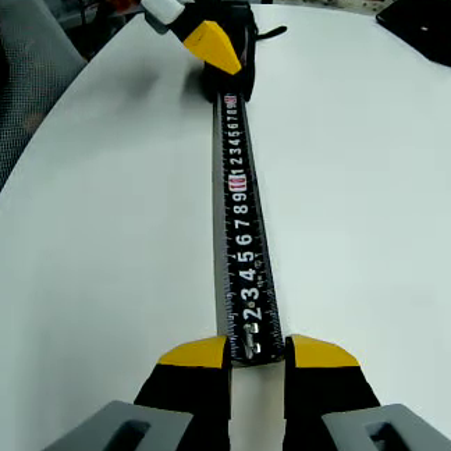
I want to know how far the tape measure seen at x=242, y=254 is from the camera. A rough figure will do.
Seen from the camera, the tape measure seen at x=242, y=254 lies at a depth of 14 centimetres.

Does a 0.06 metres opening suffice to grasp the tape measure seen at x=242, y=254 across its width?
Yes.

